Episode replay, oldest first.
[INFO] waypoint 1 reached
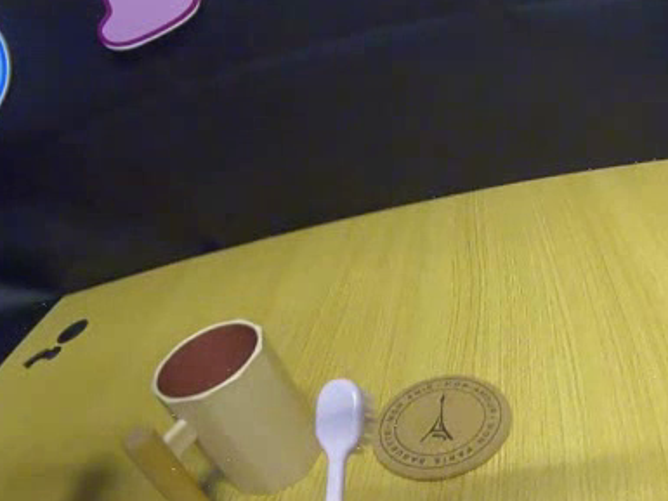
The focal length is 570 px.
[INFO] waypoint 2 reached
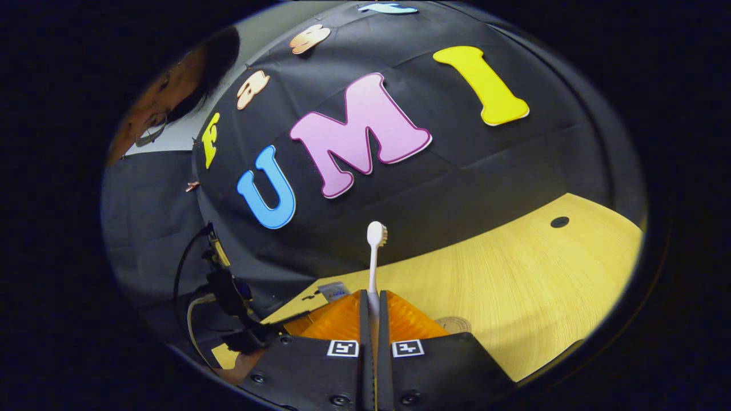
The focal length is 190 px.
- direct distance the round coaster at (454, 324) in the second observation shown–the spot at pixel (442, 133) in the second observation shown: 46.3 centimeters.
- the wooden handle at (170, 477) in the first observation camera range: 27.3 centimeters.
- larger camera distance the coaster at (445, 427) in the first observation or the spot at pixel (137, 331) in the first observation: The spot at pixel (137, 331) in the first observation.
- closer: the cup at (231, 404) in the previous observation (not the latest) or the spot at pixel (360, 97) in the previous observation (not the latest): The cup at (231, 404) in the previous observation (not the latest).
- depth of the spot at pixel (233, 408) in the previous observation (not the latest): 29.2 centimeters.
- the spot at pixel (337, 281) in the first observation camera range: 54.7 centimeters.
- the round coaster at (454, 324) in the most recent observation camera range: 21.2 centimeters.
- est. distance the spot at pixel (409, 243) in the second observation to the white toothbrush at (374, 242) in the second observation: 40.1 centimeters.
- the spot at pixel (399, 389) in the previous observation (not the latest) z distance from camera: 37.4 centimeters.
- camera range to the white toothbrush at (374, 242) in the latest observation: 17.5 centimeters.
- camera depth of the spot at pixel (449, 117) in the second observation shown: 37.2 centimeters.
